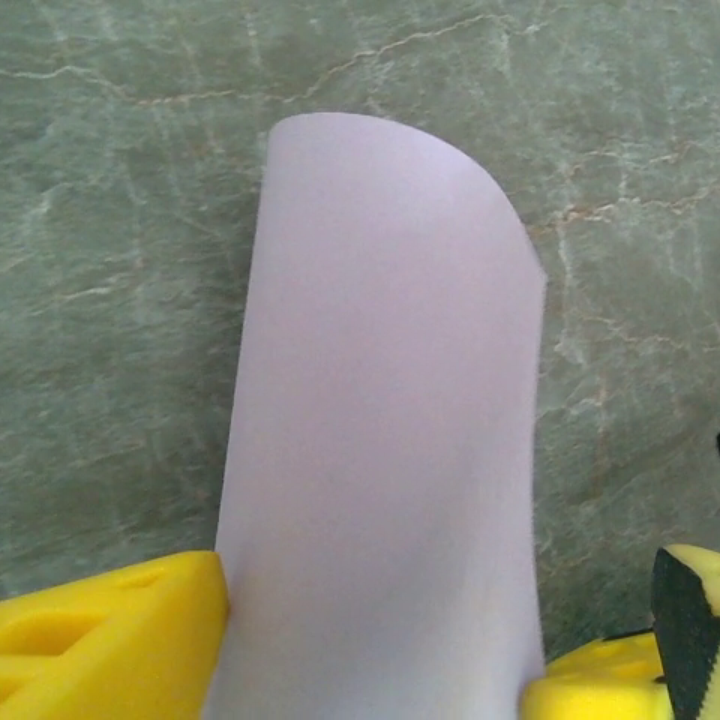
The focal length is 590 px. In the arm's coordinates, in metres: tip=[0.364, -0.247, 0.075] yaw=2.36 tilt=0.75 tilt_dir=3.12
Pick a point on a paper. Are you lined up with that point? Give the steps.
Paper: at (383, 419)
Where the gripper would land if lowered straight down: (381, 553)
Gap right in the picture: about 0.001 m
Gap up in the picture: about 0.025 m
Picture right, in the arm's axes = (cos(yaw), sin(yaw)) = (cos(2.36), sin(2.36)) = (-0.710, 0.704)
Picture up, in the arm's axes = (-sin(yaw), cos(yaw)) = (-0.704, -0.710)
Move = gap right * picture right + gap up * picture up = 0.001 * (-0.710, 0.704) + 0.025 * (-0.704, -0.710) = (-0.018, -0.017) m
Goal = tip + move = (0.364, -0.247) + (-0.018, -0.017) = (0.346, -0.264) m
Distance to move = sqrt((-0.018)^2 + (-0.017)^2) = 0.025 m
Lined up (within 0.02 m)? 0.025 >= 0.02, so no
